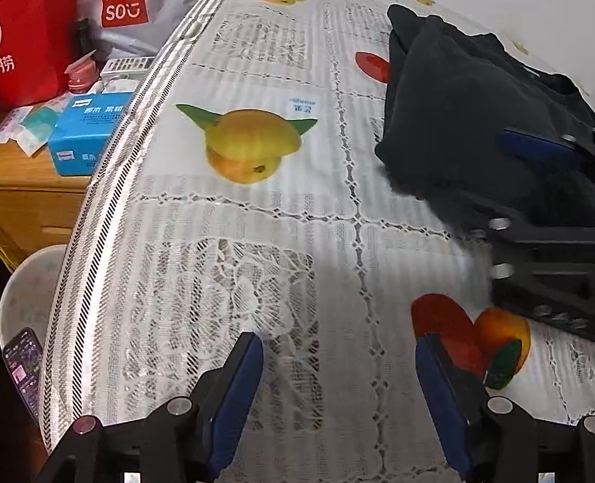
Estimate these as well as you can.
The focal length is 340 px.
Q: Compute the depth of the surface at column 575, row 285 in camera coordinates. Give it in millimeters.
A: Roughly 94 millimeters.
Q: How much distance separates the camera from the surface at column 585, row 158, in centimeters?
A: That's 13.5 centimeters.
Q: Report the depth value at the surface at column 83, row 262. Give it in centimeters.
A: Close to 13.0 centimeters.
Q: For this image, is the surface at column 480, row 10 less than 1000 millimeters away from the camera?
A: Yes
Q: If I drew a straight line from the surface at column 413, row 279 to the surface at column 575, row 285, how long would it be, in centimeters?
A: About 7.9 centimeters apart.
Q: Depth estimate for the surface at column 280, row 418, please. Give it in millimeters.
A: 114 millimeters.
